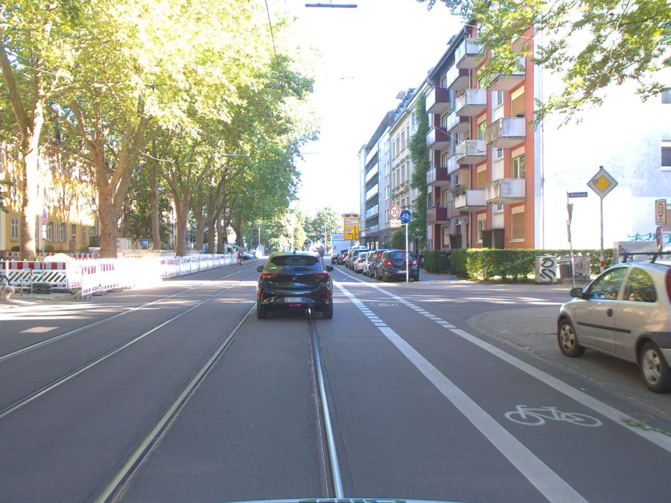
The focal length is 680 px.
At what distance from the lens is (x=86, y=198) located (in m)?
68.6

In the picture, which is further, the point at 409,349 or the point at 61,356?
the point at 409,349

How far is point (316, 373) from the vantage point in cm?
844

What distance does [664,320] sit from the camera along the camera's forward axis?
25.3ft

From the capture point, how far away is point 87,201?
6885 centimetres

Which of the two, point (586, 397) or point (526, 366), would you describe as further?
point (526, 366)

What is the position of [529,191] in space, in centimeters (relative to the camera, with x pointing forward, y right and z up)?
(3200, 907, 267)

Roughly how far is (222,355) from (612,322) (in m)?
5.42

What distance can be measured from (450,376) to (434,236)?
46.8m

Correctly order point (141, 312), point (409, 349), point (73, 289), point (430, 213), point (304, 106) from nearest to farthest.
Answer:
point (409, 349) < point (141, 312) < point (73, 289) < point (430, 213) < point (304, 106)

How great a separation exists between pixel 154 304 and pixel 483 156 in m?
25.0

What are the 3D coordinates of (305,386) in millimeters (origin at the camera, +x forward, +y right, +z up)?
(7622, -335, -1446)

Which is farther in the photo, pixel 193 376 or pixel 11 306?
pixel 11 306

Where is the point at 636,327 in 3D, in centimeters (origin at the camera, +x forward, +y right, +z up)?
(816, 358, -87)

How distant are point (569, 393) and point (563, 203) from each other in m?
25.1

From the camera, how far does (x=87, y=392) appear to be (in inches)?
286

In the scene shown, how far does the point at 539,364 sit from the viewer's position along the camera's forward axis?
9523 mm

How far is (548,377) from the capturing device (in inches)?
337

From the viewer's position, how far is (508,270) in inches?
1114

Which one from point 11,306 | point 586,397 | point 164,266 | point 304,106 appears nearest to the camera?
point 586,397

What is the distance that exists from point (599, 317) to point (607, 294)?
31 centimetres

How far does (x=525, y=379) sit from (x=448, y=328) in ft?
17.0

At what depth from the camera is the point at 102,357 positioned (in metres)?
9.71
